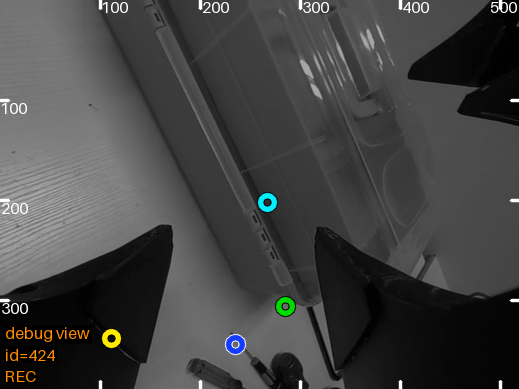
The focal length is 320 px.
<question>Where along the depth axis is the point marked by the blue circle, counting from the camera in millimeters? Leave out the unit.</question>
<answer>392</answer>
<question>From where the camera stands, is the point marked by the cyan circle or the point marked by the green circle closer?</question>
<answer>point marked by the cyan circle</answer>
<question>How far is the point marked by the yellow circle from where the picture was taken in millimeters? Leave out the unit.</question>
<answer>88</answer>
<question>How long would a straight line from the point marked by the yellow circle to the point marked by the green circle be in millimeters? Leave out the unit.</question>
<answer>395</answer>
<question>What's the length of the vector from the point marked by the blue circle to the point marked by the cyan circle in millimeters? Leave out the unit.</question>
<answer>216</answer>
